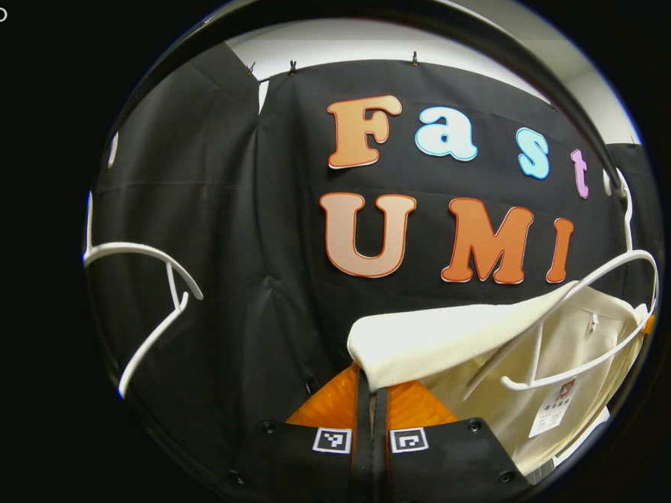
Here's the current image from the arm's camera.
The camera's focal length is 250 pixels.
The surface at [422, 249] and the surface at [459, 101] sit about 63 cm from each other.
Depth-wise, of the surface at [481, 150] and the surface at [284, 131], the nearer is the surface at [481, 150].
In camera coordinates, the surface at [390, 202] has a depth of 71 cm.
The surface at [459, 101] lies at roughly 61 cm from the camera.
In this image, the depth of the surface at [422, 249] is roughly 70 cm.
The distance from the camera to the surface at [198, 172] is 64 cm.
